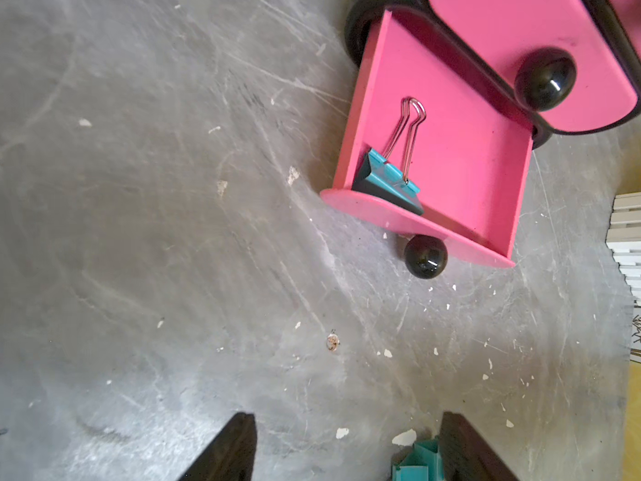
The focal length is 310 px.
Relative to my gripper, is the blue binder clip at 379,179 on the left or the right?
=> Right, as far as I can tell.
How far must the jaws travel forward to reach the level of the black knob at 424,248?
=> I'd say 5.0 in.
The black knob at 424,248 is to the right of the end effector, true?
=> yep
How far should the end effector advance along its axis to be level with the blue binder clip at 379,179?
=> Looks like 5.2 in.
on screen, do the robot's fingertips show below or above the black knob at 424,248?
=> The robot's fingertips appear below the black knob at 424,248 in the image.
